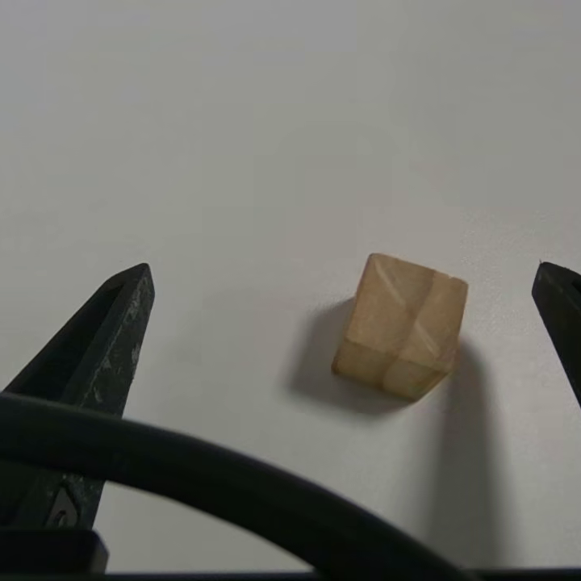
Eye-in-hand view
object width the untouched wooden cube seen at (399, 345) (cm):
2.5
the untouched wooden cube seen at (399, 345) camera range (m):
0.119
